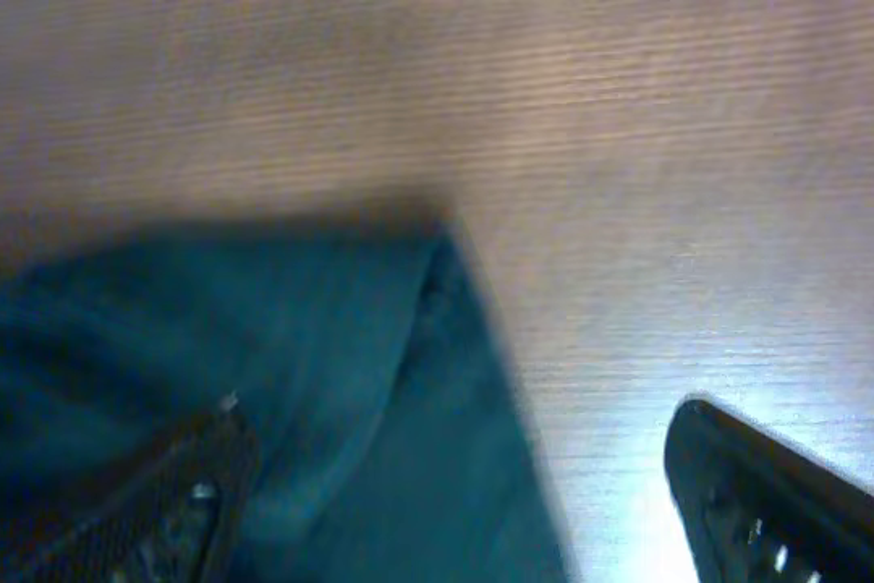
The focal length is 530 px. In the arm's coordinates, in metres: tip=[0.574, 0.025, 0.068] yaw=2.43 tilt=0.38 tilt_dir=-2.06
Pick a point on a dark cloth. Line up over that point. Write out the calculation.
Dark cloth: at (324, 324)
Where the gripper would land: (479, 384)
Offset right in the picture ≈ -0.049 m
Offset up in the picture ≈ 0.019 m
Picture right, in the arm's axes = (cos(yaw), sin(yaw)) = (cos(2.43), sin(2.43)) = (-0.757, 0.653)
Picture up, in the arm's axes = (-sin(yaw), cos(yaw)) = (-0.653, -0.757)
Move = offset right × picture right + offset up × picture up = -0.049 × (-0.757, 0.653) + 0.019 × (-0.653, -0.757) = (0.025, -0.046) m
New position = tip + move = (0.574, 0.025) + (0.025, -0.046) = (0.599, -0.021) m
Length of the move = √(0.025² + (-0.046)²) = 0.052 m
Lined up before the move (within 0.02 m)? 0.052 ≥ 0.02, so no
